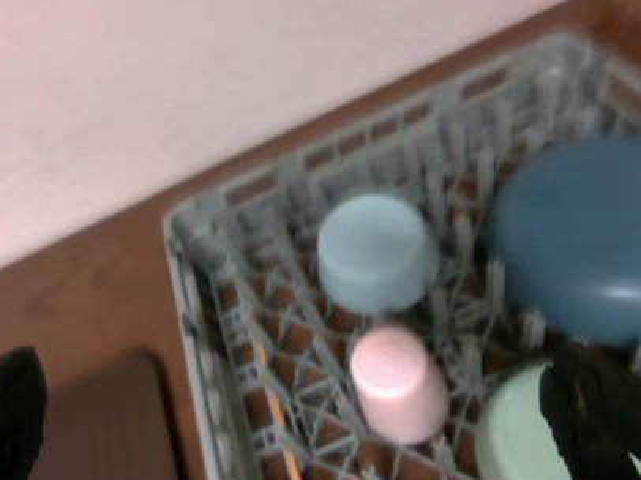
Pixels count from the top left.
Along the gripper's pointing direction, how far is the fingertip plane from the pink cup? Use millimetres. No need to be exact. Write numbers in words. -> two hundred eighteen millimetres
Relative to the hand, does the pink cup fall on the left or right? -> right
